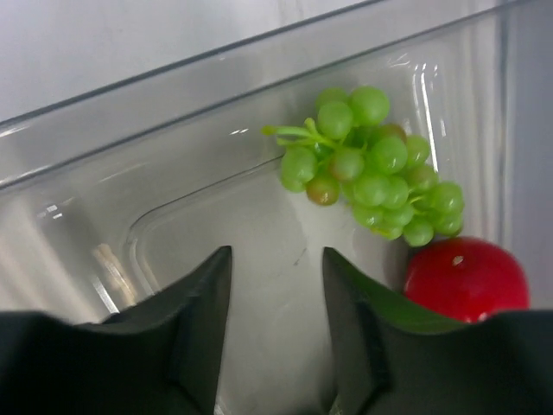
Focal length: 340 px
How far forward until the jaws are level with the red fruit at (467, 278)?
1.9 cm
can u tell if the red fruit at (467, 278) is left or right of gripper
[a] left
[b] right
[b] right
